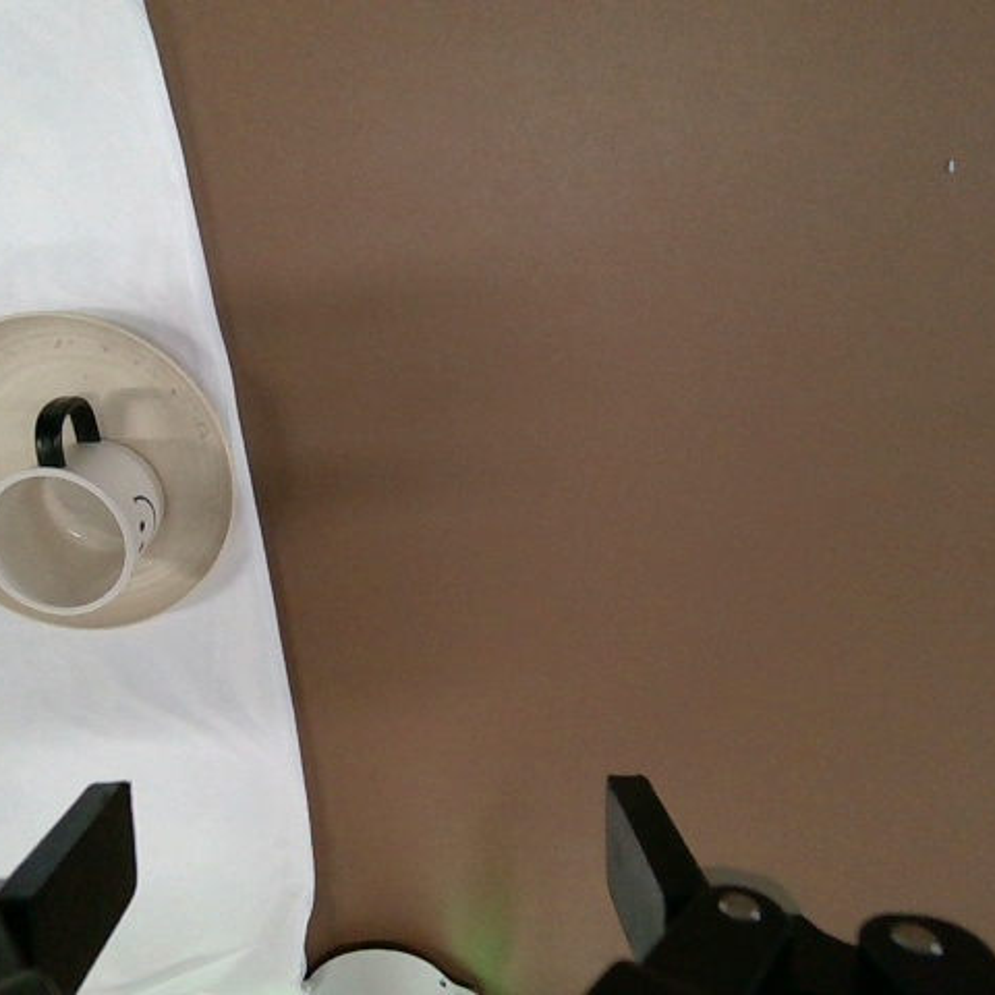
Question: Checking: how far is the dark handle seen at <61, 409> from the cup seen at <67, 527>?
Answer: approximately 11.5 centimeters

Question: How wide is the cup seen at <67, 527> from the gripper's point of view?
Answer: approximately 8.9 centimeters

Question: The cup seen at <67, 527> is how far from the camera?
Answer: approximately 57.4 centimeters

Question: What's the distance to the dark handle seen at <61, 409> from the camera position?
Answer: approximately 49.4 centimeters

